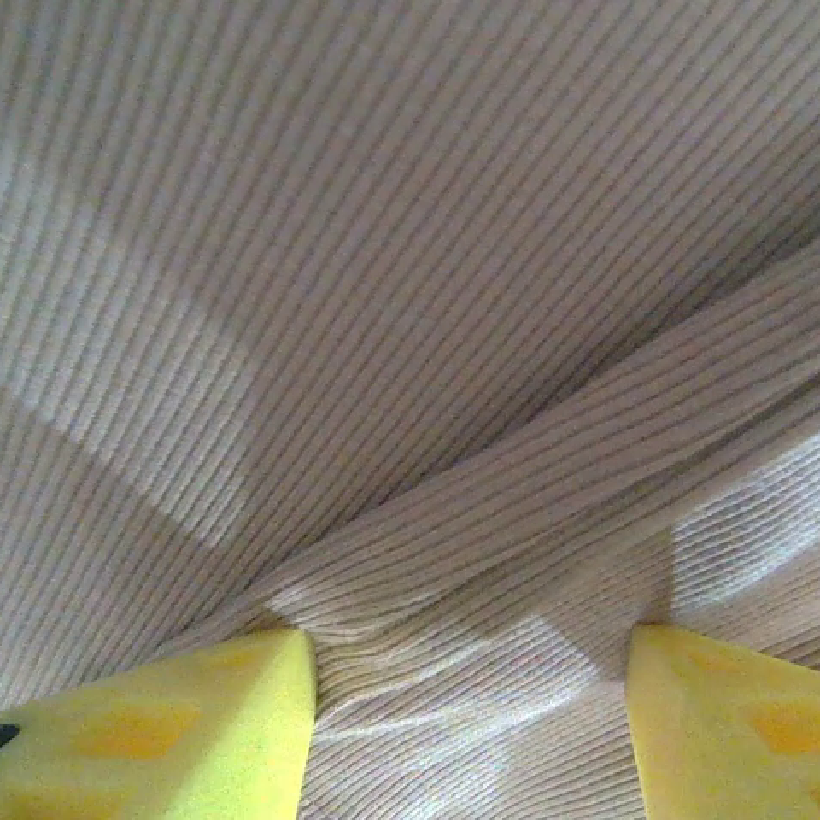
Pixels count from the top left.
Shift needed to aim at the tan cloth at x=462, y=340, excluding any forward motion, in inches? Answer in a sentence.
The offset is 0.0 inches to the left and 1.9 inches up.
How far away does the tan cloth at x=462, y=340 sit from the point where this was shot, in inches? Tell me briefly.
Roughly 2.6 inches.
